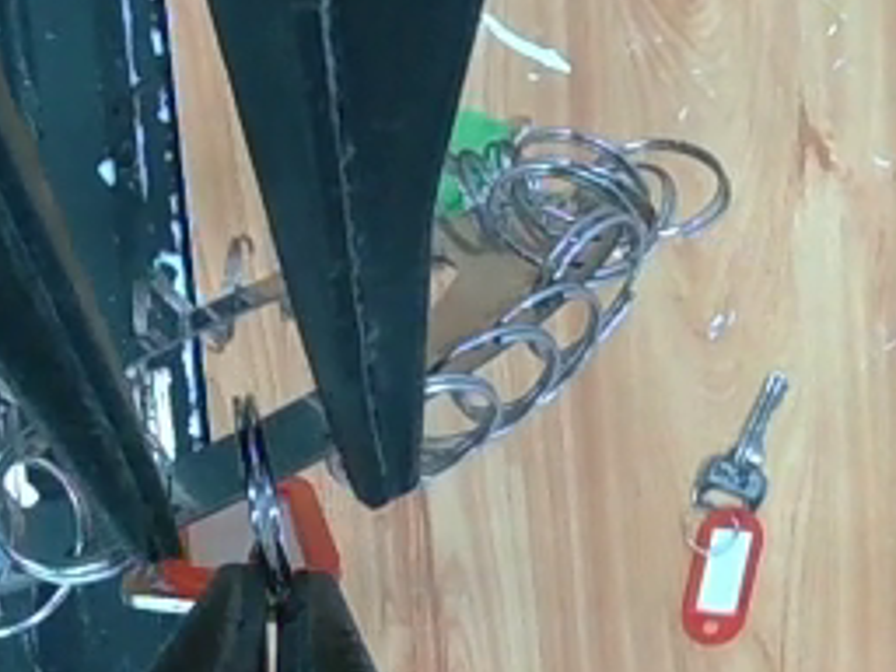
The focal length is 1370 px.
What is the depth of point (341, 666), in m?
0.111
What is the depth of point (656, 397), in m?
0.452
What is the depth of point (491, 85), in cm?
43.0
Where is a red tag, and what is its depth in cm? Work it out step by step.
Position in the image: (722, 572)
Edge pixels: (710, 640), (734, 509)
Apparent span = √((734 − 710)² + (640 − 509)²) = 133 px
Physical span ≈ 4.6 cm
Distance = focal length × physical span ÷ apparent span = 1370 × 4.6 ÷ 133 = 47.4 cm
